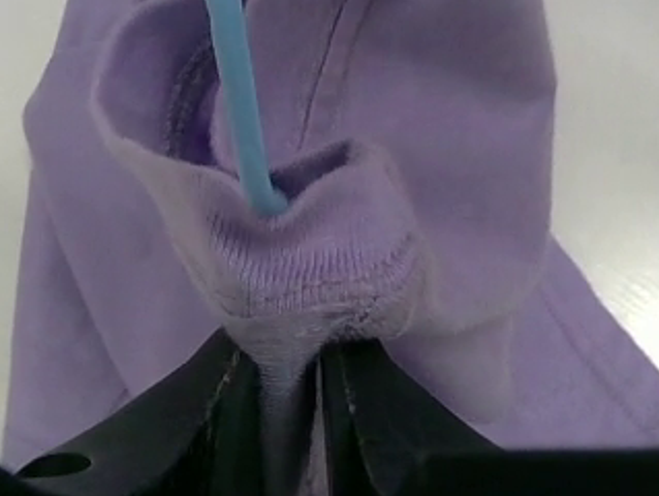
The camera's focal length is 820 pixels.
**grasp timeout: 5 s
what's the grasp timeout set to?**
The grasp timeout is set to 5 s.

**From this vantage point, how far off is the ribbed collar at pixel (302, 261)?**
0.121 m

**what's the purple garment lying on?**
a white surface

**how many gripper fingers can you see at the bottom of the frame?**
There are two gripper fingers visible.

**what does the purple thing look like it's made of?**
soft knit fabric

